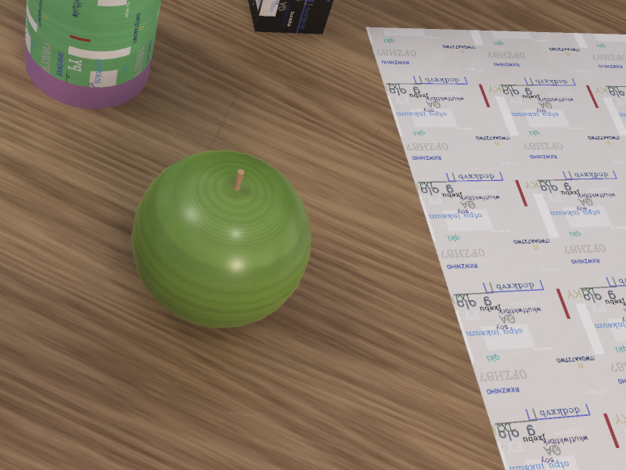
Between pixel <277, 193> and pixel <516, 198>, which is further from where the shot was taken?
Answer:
pixel <516, 198>
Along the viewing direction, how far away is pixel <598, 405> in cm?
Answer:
50 cm
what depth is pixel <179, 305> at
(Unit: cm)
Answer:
44 cm
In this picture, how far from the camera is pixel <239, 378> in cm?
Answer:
47 cm
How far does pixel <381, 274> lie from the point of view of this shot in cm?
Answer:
52 cm
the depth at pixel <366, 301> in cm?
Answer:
50 cm
